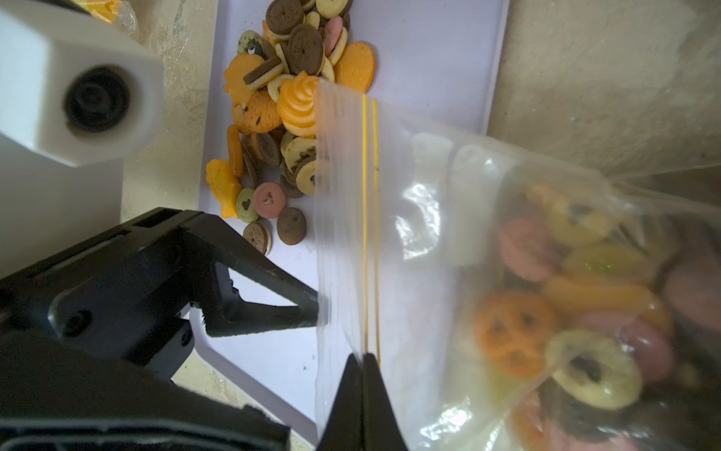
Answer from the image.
1. The surface at (x=239, y=61) is it farther from camera than the lilac tray at (x=429, y=46)? Reply YES or NO.
YES
2. Tell me if the surface at (x=292, y=236) is farther away than the surface at (x=403, y=30). Reply YES or NO.
YES
3. Check the photo: how much farther is the surface at (x=255, y=375) than the surface at (x=162, y=341)? Report lengths in cm.
12.4 cm
4. How much more distant from the viewpoint is the surface at (x=203, y=130) than the surface at (x=397, y=100)? Report lengths in cm.
12.0 cm
5. how far between the lilac tray at (x=429, y=46) and the surface at (x=162, y=341)
Report lengths in cm.
21.6 cm
